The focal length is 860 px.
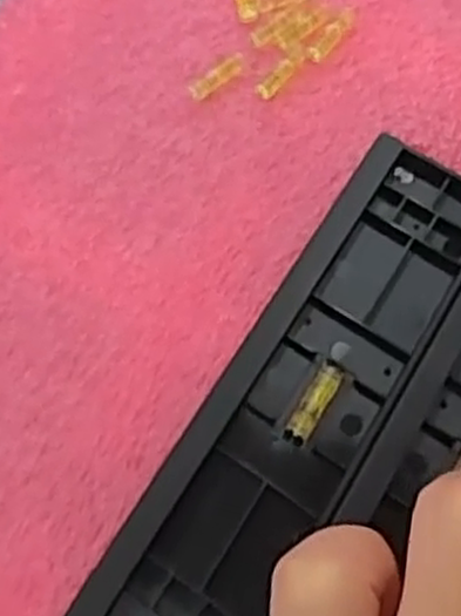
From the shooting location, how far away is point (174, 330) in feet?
0.813

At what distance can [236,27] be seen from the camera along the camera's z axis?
27.5 centimetres

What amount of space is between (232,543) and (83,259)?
0.088m

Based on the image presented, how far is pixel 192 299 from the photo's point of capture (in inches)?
9.87

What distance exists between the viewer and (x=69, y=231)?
0.833ft

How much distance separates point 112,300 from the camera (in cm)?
25.0

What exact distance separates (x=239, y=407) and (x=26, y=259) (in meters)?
0.075

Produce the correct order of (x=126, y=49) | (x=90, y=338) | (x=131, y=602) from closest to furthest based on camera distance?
(x=131, y=602) < (x=90, y=338) < (x=126, y=49)

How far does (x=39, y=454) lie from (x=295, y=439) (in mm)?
68

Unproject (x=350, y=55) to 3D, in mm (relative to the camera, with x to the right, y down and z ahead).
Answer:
(40, -83, 274)

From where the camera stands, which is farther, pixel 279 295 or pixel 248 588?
pixel 279 295

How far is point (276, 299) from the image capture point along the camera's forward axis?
9.81 inches

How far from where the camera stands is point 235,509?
0.232 metres

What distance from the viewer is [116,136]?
263mm

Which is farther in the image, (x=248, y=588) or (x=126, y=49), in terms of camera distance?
(x=126, y=49)

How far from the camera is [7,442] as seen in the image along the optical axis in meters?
0.238

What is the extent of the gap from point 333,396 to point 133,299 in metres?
0.063

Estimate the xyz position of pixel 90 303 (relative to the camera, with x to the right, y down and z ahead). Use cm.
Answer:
(-4.0, -0.2, 24.9)

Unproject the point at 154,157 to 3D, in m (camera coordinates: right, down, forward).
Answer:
(-0.024, -0.046, 0.262)

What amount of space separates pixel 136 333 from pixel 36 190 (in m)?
0.054

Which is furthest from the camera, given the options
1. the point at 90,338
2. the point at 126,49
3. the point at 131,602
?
the point at 126,49

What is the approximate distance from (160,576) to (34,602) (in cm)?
3.3
